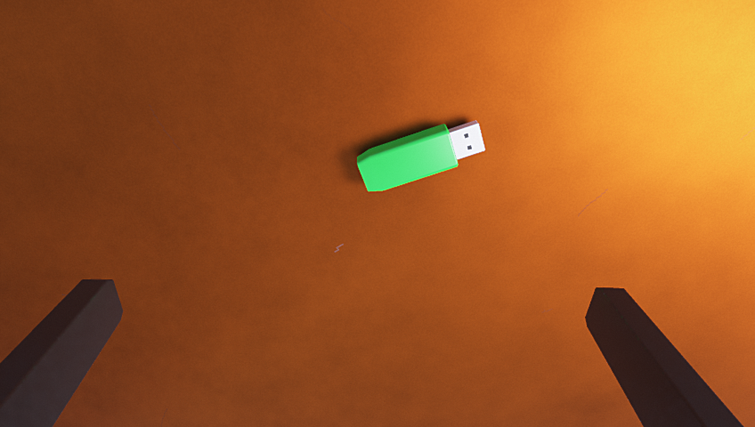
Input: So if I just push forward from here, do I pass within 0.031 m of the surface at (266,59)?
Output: No.
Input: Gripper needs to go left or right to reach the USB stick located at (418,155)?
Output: Right, that's it.
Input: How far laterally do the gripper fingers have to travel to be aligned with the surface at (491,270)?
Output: I'd say 6.2 cm to the right.
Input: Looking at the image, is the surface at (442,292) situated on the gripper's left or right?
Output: Looks like right.
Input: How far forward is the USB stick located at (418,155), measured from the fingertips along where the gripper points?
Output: Approximately 8.7 cm.
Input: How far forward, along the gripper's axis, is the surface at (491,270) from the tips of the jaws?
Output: 9.5 cm in the pointing direction.
